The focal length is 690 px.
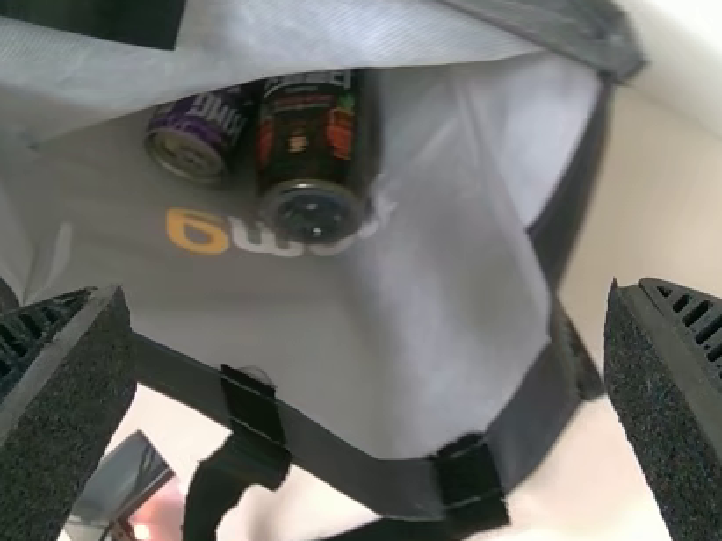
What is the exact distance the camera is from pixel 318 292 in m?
0.40

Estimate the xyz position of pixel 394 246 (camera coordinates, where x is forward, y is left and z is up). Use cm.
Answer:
(39.8, -2.0, 1.4)

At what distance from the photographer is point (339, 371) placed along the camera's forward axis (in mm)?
372

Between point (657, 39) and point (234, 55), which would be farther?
point (657, 39)

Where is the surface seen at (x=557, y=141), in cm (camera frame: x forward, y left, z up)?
(19.8, -5.8, 3.8)

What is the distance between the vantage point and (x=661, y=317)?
0.10m

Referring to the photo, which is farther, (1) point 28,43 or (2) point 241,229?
(2) point 241,229

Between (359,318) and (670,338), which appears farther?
(359,318)

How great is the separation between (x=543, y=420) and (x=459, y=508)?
0.10 meters

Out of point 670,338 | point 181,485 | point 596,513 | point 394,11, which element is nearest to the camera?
point 670,338

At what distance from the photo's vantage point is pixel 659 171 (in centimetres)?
41.7

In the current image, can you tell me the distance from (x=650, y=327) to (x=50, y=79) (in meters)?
0.20

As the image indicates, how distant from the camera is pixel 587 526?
0.33 m

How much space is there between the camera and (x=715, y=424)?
0.247ft

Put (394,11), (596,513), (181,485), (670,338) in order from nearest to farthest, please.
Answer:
(670,338) → (394,11) → (596,513) → (181,485)

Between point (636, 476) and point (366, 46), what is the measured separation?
0.831 ft

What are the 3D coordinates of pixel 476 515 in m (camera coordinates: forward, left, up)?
(0.319, -0.054, -0.114)

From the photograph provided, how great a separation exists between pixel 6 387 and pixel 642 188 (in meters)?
0.40

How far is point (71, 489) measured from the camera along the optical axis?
0.10m

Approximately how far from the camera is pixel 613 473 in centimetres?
34.1

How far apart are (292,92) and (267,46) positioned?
7.68 inches

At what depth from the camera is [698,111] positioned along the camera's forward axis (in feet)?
1.38

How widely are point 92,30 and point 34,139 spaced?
0.273ft
